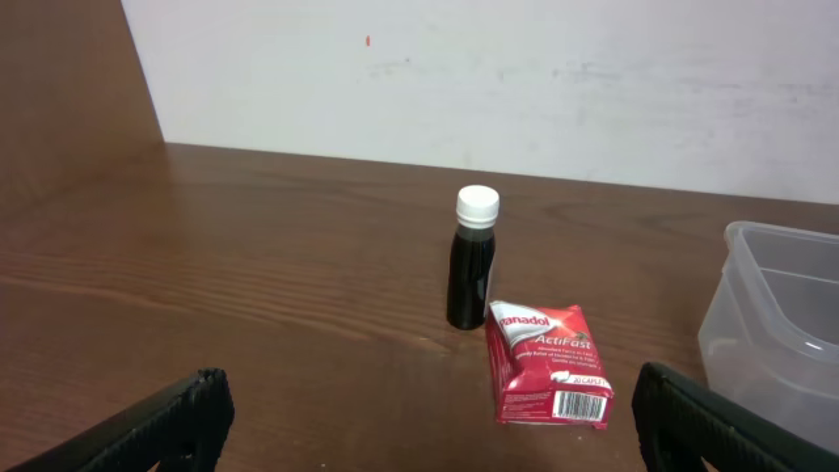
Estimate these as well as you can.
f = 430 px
Measured only along the gripper's pointing direction, how far away from the fingertips is the white cap? Use a full sentence.
Depth-wise, along the approach, the white cap lies in front of the fingers by 21 cm.
How much do the fingers need to go left or right to get in line with the white cap? Use a full sentence.
With respect to the gripper tips, the lateral displacement of the white cap is 4 cm to the right.
